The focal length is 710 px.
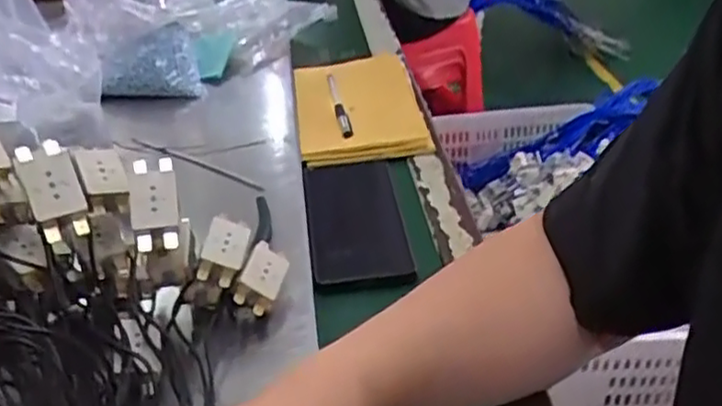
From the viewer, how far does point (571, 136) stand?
5.261 feet

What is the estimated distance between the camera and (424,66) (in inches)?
70.66

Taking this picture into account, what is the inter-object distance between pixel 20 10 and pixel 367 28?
49.0 cm

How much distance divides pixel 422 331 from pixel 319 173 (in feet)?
0.968

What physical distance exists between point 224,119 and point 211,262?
0.483 metres

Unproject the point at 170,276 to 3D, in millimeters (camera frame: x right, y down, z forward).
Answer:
(-122, 47, 454)

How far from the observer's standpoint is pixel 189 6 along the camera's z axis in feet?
3.002

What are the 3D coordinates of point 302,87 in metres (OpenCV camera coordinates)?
(-0.067, -0.133, 0.820)

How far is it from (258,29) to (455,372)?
62.9 cm

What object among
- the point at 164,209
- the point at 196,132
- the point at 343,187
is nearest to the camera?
the point at 164,209

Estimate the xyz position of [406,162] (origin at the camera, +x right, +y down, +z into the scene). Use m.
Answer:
(0.044, -0.040, 0.687)

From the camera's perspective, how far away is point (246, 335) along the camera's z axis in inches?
19.13

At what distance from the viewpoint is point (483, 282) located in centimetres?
42.8

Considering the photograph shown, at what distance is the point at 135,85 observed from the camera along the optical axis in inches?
30.84

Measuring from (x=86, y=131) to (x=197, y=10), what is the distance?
34.9 centimetres

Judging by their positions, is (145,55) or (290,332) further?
(145,55)

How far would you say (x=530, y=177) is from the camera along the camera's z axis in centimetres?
123.6

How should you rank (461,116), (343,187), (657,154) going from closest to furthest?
(657,154), (343,187), (461,116)

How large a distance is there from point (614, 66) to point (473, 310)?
251.5 centimetres

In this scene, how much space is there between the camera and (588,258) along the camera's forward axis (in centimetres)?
40.2

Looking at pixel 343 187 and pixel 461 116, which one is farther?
pixel 461 116

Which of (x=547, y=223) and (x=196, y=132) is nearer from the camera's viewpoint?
(x=547, y=223)

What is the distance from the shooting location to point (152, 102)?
2.599ft
